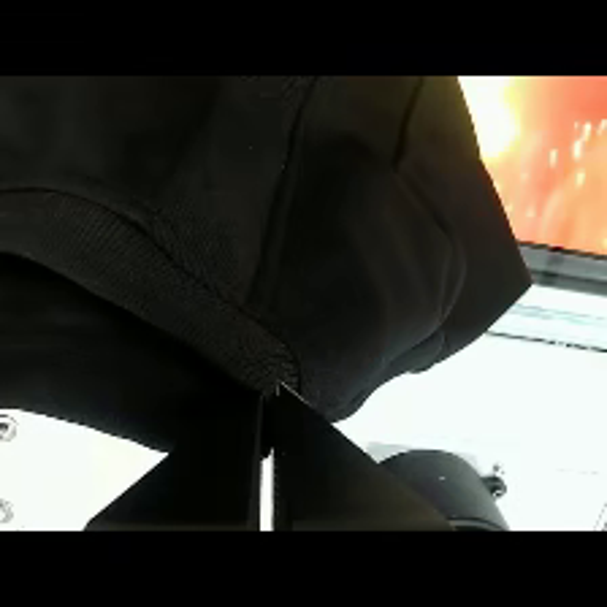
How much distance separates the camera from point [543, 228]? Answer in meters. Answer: Looks like 0.390 meters.
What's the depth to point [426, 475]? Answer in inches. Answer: Around 16.6 inches.
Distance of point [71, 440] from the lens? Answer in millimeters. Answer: About 438 millimeters from the camera.
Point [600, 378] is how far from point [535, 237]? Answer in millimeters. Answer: Around 121 millimeters, point to point.
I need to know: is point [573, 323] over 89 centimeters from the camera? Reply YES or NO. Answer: NO.
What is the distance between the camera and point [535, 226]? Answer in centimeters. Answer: Its depth is about 38.9 centimeters.
